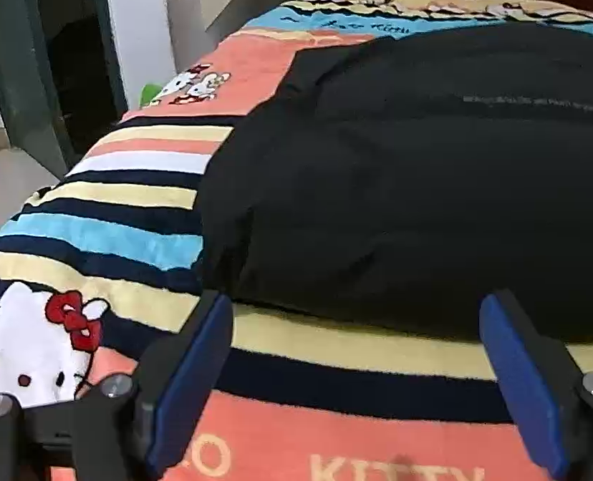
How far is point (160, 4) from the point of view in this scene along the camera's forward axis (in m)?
1.22

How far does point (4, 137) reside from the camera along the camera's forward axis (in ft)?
6.00

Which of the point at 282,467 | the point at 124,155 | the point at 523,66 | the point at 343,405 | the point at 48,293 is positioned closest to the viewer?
the point at 282,467

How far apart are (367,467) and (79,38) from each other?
243.3 centimetres

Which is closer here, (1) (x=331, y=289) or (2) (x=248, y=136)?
(1) (x=331, y=289)

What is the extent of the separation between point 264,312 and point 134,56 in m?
1.34

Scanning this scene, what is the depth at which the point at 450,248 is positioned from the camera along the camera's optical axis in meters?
0.26

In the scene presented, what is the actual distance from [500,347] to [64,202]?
543mm

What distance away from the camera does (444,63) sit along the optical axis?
33.3 cm

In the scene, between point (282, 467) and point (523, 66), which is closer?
point (282, 467)

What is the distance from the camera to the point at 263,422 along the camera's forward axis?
255 millimetres

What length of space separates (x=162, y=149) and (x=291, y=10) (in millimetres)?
986

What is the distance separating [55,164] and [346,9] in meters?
1.22

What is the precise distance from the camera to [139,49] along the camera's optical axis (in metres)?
1.33

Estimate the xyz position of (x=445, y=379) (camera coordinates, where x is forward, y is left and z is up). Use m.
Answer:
(0.271, -0.095, -0.095)

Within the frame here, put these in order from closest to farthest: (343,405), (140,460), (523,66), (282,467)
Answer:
(140,460) < (282,467) < (343,405) < (523,66)

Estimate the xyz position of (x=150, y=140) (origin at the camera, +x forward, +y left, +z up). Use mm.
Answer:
(617, 219, 141)

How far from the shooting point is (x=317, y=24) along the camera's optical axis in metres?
1.16

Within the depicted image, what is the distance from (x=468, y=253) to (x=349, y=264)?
0.244 feet

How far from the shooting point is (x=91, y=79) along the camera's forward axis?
5.954 ft

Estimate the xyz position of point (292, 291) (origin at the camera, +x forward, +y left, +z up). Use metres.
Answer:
(0.291, 0.003, -0.034)

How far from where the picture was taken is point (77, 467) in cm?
5.9

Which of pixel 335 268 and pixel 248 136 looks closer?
pixel 335 268
